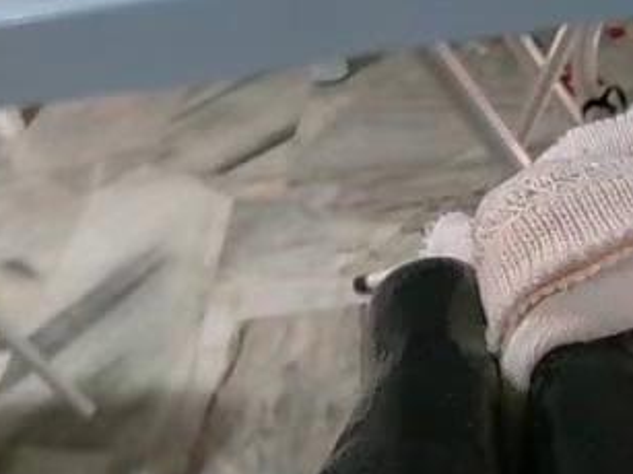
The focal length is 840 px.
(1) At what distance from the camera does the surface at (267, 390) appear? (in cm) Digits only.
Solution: 118.7
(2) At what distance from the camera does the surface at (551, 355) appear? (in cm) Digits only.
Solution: 7.1
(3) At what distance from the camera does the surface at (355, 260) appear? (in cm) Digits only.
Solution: 136.7
